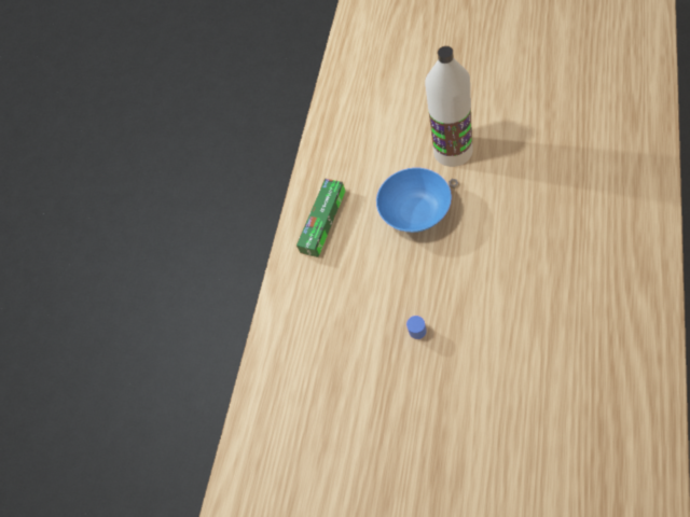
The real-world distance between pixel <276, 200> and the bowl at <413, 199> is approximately 3.9 ft.
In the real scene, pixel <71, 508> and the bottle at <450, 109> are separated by 5.8 ft, point to point.
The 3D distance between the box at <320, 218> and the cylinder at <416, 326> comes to 1.1 ft.
